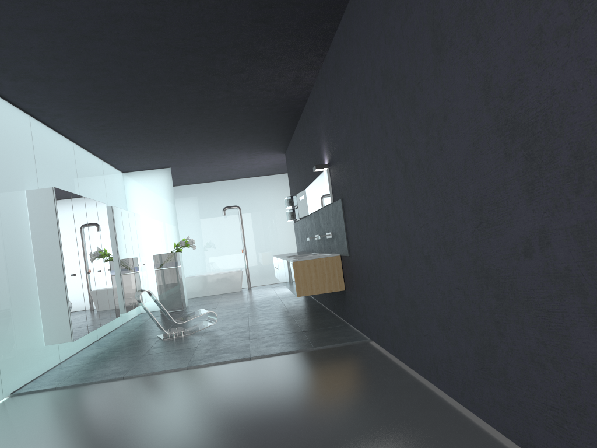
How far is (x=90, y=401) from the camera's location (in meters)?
5.38

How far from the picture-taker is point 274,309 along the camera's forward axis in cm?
1087

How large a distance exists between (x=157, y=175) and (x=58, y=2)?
9317 millimetres

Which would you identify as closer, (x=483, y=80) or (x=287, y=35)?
(x=483, y=80)

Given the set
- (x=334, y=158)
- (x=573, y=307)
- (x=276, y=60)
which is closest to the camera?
(x=573, y=307)

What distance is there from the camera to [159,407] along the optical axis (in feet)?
15.9

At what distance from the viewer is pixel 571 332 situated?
2.35 m

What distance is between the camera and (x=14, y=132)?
23.7 feet

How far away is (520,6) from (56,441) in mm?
4485

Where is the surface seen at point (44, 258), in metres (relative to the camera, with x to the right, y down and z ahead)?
(-3.61, 0.33, 7.33)

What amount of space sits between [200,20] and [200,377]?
387cm

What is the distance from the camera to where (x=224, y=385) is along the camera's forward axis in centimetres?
532

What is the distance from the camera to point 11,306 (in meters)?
6.46

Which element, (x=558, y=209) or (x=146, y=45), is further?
(x=146, y=45)

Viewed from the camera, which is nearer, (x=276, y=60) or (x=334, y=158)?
(x=276, y=60)

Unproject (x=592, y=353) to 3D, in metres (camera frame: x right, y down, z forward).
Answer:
(1.26, 0.51, 2.22)

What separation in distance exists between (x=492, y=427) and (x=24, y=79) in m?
6.41

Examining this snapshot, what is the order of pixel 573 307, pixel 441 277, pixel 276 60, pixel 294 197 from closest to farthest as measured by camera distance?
pixel 573 307 < pixel 441 277 < pixel 276 60 < pixel 294 197

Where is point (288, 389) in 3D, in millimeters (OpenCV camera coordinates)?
(-91, 1451, 4870)

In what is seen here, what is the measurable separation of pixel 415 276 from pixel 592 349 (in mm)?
2251

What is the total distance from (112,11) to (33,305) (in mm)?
4192

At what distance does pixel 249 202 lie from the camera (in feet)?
58.8

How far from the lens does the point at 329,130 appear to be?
743 centimetres
